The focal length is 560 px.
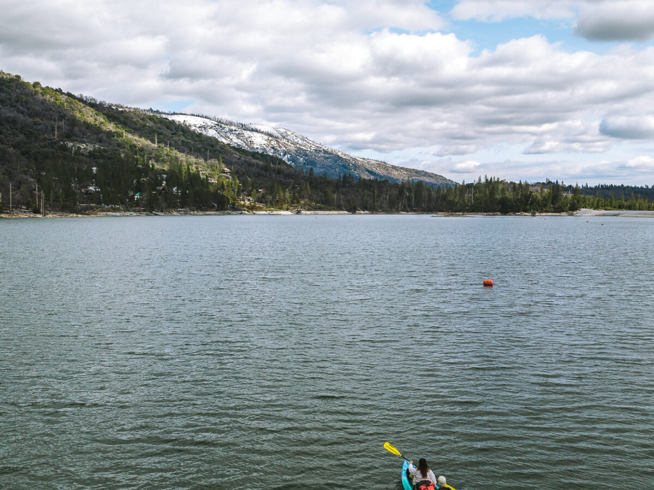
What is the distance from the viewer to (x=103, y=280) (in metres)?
64.6

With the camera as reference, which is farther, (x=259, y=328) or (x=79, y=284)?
(x=79, y=284)

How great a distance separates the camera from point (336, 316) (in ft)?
146

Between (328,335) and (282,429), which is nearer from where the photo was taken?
(282,429)

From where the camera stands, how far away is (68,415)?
82.0 ft

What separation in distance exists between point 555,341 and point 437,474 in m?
20.4

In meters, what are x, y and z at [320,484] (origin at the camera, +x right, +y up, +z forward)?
(-0.17, -7.92, 18.49)

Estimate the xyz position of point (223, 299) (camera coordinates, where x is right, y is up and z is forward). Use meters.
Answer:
(-9.33, -5.08, 52.58)

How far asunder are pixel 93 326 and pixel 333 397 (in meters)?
22.6

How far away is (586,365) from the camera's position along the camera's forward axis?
30.4m

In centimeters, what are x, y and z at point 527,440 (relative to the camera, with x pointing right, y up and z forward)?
(784, -764, 2116)

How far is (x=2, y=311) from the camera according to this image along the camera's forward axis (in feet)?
153

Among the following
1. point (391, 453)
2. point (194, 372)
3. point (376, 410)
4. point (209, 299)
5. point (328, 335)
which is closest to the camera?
point (391, 453)

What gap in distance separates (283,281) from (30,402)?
39513 millimetres

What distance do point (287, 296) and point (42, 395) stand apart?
93.1 ft

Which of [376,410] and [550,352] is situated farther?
[550,352]

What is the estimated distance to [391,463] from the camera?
780 inches

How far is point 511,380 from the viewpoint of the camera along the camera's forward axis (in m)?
28.3

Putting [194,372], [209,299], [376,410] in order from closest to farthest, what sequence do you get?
[376,410] → [194,372] → [209,299]

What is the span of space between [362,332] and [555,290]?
27268 mm

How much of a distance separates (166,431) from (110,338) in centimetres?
1686

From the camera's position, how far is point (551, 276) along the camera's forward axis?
6811 centimetres

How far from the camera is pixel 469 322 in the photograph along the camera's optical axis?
41.9 meters
